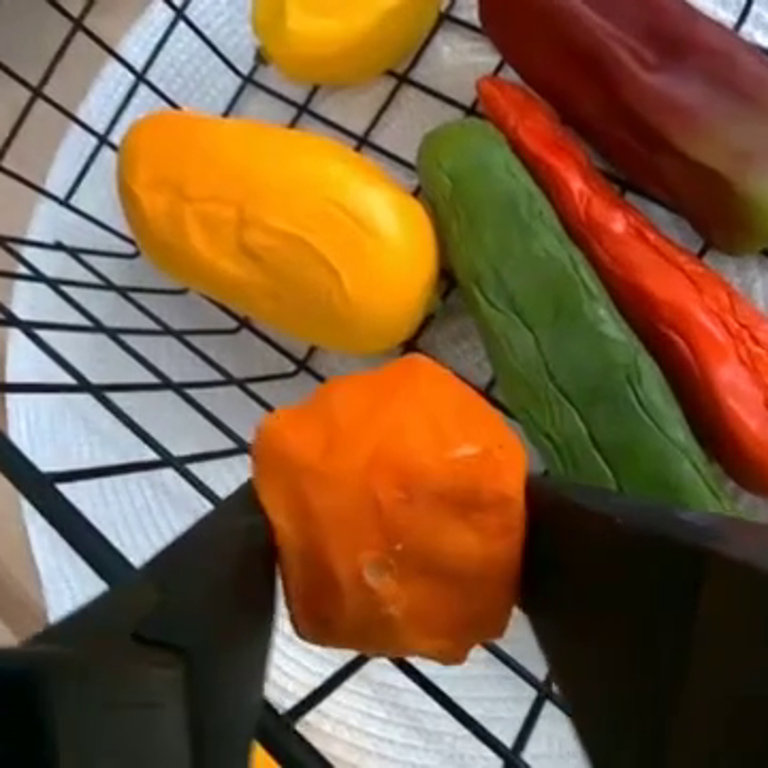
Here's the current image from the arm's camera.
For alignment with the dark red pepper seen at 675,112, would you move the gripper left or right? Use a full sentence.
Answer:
To grasp the dark red pepper seen at 675,112, the jaws have to slide right.
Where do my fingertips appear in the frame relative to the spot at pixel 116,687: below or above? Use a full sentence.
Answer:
In the frame, the fingertips are above the spot at pixel 116,687.
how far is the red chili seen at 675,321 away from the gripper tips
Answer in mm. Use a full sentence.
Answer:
Right now, the red chili seen at 675,321 is 103 mm from the gripper tips.
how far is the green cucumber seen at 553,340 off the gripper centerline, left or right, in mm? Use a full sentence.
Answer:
I need to move sideways to line up with the green cucumber seen at 553,340, and the move is 46 mm to the right.
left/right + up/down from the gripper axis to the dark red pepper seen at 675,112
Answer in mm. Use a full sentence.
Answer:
To line the gripper up with the dark red pepper seen at 675,112 in its own frame, it should move 78 mm to the right and 59 mm up.
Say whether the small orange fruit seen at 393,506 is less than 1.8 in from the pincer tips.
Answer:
Yep
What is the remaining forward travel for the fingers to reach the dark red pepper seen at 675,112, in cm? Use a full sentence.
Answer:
The forward distance from the fingertips along the tool axis to the dark red pepper seen at 675,112 is 9.6 cm.
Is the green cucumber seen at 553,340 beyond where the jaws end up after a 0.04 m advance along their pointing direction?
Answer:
Yep
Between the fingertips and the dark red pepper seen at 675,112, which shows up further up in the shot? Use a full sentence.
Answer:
In the shot, the dark red pepper seen at 675,112 appears further up.
